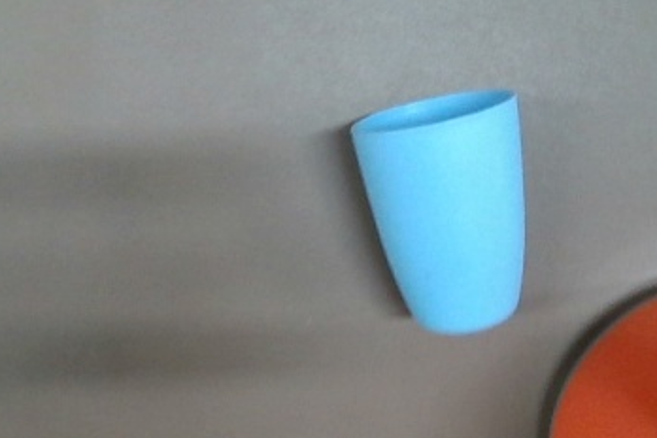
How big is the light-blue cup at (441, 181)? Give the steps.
Actual size ≈ 11.8 cm
Endpoints: (432, 98), (458, 332)
Size in the image = √((458 - 432)² + (332 - 98)²) = 235 px
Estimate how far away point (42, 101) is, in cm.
36.2
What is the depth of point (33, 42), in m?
0.354
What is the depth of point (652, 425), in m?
0.324
